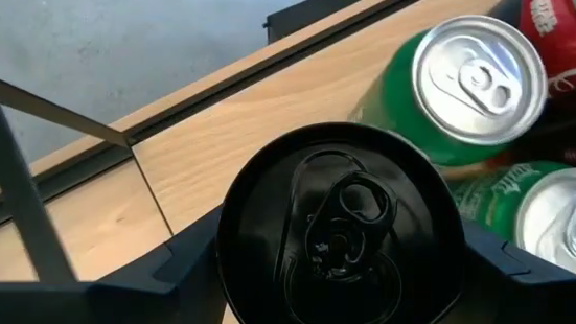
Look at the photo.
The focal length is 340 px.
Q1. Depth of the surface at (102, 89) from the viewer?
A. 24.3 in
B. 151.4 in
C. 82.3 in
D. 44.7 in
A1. D.

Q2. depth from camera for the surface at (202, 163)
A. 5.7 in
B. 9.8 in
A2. B.

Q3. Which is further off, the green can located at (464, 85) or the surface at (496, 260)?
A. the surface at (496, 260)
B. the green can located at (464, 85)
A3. B.

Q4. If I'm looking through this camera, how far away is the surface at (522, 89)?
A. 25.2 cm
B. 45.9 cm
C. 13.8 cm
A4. C.

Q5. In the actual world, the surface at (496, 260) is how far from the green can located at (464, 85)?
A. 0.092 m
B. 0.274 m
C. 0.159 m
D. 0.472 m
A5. A.

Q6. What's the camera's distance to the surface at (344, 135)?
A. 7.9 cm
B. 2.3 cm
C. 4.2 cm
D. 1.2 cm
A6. A.

